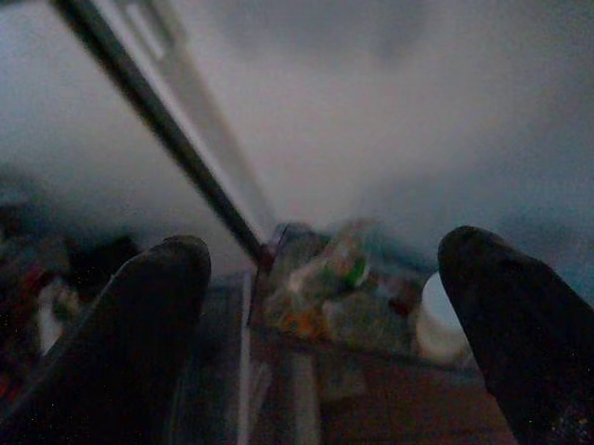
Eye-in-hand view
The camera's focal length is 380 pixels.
distance from camera to the spot at 225,212 - 0.358 m
the spot at 240,125 ↔ the spot at 167,146 distance - 0.062 m
deeper of the spot at 158,68 and the spot at 414,157 - The spot at 414,157
Distance (the spot at 225,212, the spot at 158,68) - 0.160 m
deeper object, the spot at 45,69 vs the spot at 167,146 - The spot at 167,146
est. distance the spot at 45,69 to the spot at 527,430 - 0.280 m
the spot at 240,125 distance from viewpoint - 0.267 m
